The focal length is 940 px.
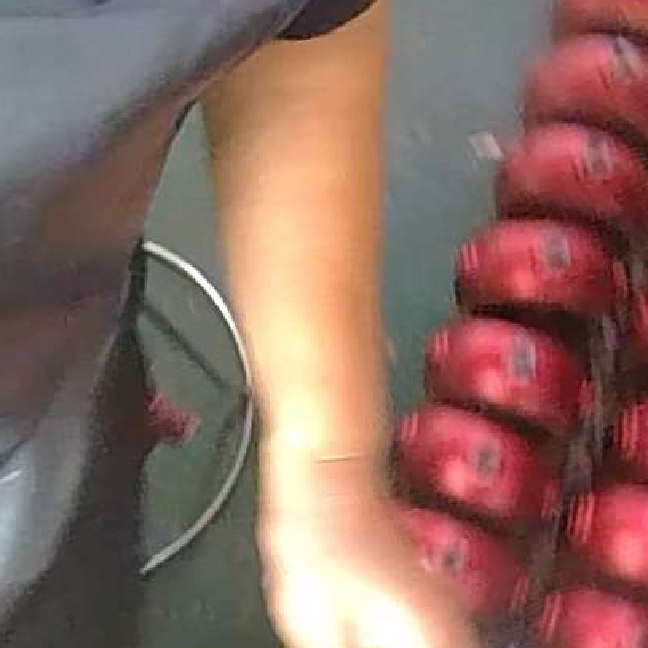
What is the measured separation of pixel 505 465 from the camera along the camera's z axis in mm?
704

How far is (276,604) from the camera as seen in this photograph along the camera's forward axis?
0.365m

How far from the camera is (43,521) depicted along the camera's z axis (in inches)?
15.51

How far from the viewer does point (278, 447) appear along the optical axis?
0.391 metres

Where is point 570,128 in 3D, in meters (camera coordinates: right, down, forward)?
(0.201, -0.158, 0.769)

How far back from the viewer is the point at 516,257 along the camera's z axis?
75.8 cm

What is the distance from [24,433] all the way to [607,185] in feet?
1.802

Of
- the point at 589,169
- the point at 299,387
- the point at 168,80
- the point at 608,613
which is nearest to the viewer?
the point at 168,80

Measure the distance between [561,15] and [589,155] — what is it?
0.199 m

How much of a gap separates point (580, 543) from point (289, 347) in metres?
0.425

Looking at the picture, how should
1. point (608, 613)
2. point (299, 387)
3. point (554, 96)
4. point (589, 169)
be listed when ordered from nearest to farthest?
point (299, 387)
point (608, 613)
point (589, 169)
point (554, 96)

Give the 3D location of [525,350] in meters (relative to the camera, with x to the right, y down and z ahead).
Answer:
(0.157, 0.021, 0.722)

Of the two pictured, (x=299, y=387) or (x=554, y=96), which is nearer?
(x=299, y=387)

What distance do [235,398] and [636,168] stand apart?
452 mm

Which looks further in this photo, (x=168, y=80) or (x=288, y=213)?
(x=288, y=213)

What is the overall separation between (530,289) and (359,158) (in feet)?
1.248

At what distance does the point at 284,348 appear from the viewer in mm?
399

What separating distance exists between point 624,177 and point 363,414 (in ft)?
1.571

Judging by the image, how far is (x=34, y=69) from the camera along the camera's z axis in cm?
21.7

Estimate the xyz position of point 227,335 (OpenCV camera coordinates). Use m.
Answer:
(-0.101, 0.014, 1.001)

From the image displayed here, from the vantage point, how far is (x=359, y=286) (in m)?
0.410

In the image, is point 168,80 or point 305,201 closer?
point 168,80

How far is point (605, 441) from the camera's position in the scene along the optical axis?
0.788m
